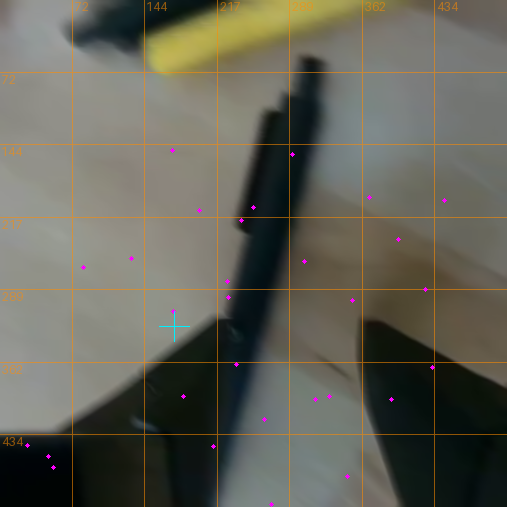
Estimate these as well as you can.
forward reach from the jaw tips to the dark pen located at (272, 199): 0.01 meters
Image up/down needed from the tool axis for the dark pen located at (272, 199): up
